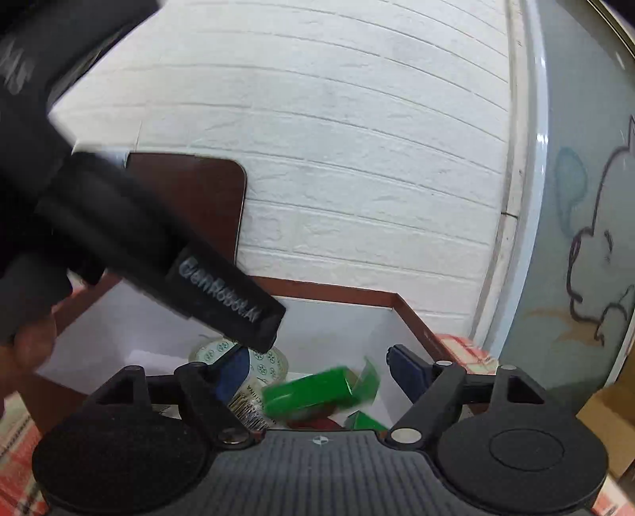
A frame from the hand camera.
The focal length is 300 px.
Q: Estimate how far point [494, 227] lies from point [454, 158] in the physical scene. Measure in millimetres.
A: Point [454, 158] and point [494, 227] are 162 millimetres apart.
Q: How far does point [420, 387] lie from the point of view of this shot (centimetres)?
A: Measured from the camera, point [420, 387] is 10.0 centimetres away.
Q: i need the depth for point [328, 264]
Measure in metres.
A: In this image, the depth of point [328, 264] is roughly 0.490 metres.
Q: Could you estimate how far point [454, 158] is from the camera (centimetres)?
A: Seen from the camera, point [454, 158] lies at a depth of 46.9 centimetres.
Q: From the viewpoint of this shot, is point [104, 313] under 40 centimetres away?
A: yes
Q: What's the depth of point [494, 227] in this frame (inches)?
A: Point [494, 227] lies at roughly 20.2 inches from the camera.
